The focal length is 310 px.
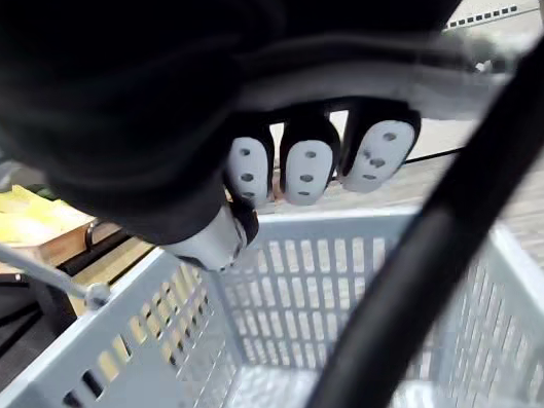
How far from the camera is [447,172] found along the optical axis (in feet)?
0.203

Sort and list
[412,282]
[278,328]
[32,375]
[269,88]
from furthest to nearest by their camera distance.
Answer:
[278,328] → [32,375] → [269,88] → [412,282]

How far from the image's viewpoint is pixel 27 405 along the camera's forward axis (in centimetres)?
13.1

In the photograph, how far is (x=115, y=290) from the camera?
20.5cm

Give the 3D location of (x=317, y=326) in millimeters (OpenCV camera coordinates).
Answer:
(46, 125, 318)

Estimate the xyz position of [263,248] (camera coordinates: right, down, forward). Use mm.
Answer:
(-9, 46, 319)

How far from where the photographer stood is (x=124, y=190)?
0.215 ft

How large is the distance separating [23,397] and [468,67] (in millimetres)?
203

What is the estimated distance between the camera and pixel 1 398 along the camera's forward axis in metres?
0.125

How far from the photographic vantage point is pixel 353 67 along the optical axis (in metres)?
0.071

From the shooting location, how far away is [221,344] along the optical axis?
1.077 ft

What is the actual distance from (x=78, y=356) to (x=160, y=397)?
0.092 metres

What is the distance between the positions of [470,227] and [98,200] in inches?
2.91

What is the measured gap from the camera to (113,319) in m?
0.195

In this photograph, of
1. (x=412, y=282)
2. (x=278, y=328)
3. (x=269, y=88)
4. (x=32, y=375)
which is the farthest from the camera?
(x=278, y=328)

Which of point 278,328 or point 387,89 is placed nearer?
point 387,89

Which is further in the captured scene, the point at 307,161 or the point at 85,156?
the point at 307,161

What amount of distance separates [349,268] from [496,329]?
0.137 meters

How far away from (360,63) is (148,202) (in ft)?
0.184

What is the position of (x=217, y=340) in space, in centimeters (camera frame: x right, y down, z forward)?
(-5.8, 14.5, 32.2)

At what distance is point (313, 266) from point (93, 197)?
265mm

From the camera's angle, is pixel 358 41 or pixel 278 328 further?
pixel 278 328

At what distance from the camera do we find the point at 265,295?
12.62 inches
